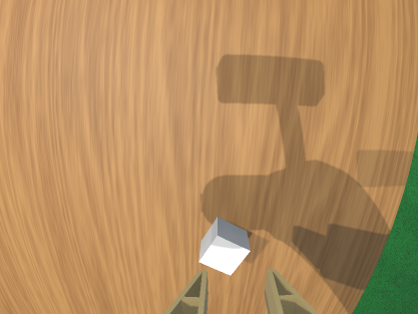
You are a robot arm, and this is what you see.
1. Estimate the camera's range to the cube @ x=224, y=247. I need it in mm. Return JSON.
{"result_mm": 182}
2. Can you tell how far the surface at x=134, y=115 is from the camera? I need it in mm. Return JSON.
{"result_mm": 188}
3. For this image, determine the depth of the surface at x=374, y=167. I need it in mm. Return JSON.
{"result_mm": 191}
